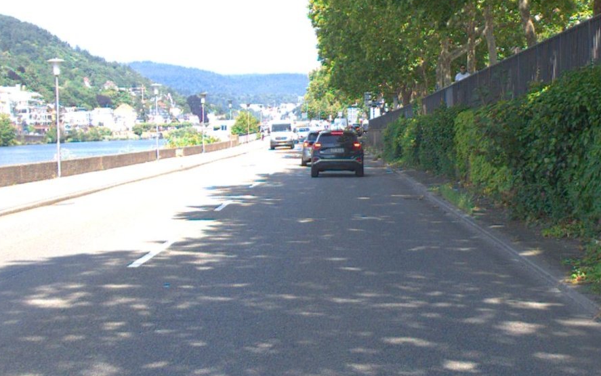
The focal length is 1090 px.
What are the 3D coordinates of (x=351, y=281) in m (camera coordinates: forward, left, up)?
(11.12, -0.52, -0.90)

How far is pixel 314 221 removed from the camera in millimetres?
18798

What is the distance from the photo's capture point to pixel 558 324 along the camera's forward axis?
868cm

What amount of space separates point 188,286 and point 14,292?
1.68m

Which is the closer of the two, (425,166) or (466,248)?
(466,248)

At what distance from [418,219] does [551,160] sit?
185 inches

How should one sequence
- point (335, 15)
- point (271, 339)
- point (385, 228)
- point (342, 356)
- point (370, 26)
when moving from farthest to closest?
point (335, 15)
point (370, 26)
point (385, 228)
point (271, 339)
point (342, 356)

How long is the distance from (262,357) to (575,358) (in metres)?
2.13

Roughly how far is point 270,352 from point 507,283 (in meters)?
4.01

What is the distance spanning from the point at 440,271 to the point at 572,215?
436 cm

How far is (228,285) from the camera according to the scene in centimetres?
1096

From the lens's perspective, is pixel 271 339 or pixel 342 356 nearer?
pixel 342 356

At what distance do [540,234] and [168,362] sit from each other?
8446 mm

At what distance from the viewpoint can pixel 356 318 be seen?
8983 millimetres

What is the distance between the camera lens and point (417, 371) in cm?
707

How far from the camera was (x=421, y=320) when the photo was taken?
8.96 m

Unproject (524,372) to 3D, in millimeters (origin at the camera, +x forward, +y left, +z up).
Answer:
(6996, -1435, -1125)

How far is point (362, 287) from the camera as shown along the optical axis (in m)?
10.7

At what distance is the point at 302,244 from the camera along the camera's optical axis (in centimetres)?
1475

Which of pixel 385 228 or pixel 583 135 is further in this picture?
pixel 385 228

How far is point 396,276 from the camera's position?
11.6 m

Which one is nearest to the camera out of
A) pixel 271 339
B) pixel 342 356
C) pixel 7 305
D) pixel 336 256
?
pixel 342 356

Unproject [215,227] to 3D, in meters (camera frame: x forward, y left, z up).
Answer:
(17.76, 1.36, -0.61)
